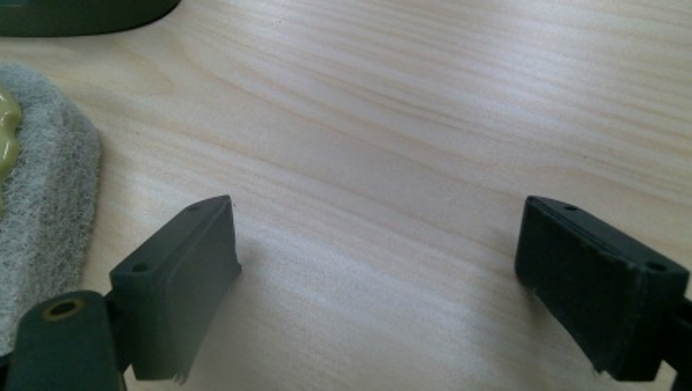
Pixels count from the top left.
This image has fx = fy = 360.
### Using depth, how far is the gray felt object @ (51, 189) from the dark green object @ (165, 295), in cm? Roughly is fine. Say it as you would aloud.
Six centimetres.

